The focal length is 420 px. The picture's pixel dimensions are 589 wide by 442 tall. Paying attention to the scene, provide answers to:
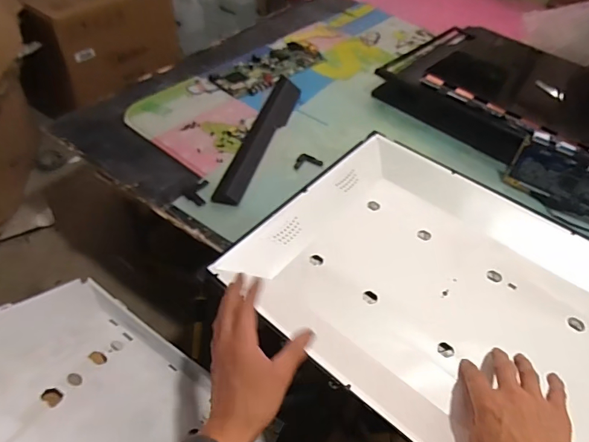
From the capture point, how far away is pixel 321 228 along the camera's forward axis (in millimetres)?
644

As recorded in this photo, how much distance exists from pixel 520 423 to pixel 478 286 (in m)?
0.224

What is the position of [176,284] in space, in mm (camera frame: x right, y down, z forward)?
(-229, 124, 823)

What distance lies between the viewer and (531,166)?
718mm

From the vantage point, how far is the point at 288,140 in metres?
0.793

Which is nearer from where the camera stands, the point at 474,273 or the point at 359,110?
the point at 474,273

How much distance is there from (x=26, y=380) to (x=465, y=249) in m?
0.589

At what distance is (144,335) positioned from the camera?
65.1 cm

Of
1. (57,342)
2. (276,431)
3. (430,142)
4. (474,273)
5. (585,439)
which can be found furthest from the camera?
(430,142)

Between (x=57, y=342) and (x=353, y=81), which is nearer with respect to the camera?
(x=57, y=342)

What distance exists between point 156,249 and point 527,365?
26.21 inches

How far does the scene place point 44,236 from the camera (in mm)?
982

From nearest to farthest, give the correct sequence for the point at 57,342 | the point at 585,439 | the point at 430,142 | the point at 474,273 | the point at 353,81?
the point at 585,439
the point at 57,342
the point at 474,273
the point at 430,142
the point at 353,81

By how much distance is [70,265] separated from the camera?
0.950 meters

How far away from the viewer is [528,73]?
1.769m

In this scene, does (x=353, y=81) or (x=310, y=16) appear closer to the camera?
(x=353, y=81)

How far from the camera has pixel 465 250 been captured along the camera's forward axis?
623 mm

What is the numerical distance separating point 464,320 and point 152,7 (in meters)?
1.080

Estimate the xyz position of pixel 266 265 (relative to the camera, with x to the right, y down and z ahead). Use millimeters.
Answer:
(-39, 62, 588)

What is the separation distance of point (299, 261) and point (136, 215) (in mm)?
397

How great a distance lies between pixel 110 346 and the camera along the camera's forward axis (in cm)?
58.4

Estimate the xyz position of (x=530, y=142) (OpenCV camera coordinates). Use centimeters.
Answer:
(40.4, -13.4, 70.4)

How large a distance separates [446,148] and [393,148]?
0.156m
